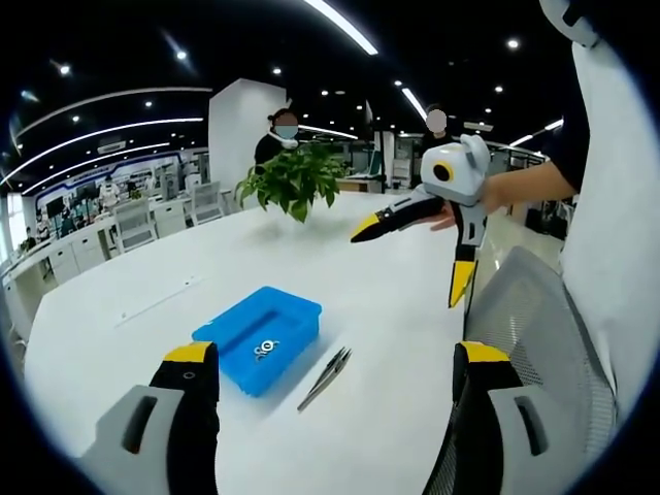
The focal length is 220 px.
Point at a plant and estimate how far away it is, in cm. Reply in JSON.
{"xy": [301, 174], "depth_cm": 66.8}
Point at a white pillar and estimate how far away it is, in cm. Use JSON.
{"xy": [239, 110], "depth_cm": 254.4}
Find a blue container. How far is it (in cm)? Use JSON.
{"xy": [271, 315], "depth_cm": 36.5}
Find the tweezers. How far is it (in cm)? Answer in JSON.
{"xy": [333, 368], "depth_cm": 26.3}
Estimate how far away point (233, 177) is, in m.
2.935
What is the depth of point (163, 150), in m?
3.826
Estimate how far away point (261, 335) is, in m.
0.317
